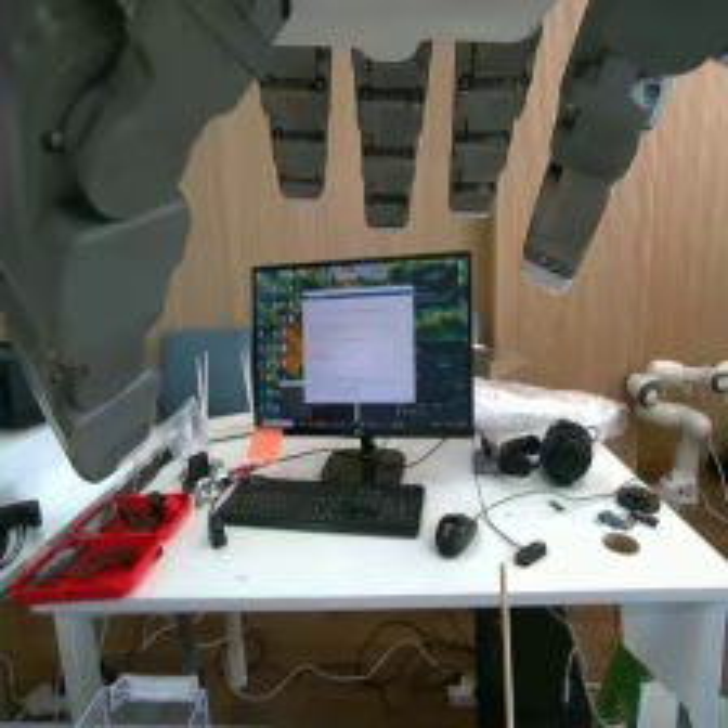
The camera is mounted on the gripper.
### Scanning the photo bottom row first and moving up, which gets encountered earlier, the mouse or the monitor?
the mouse

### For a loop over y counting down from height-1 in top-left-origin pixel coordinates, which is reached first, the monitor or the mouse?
the mouse

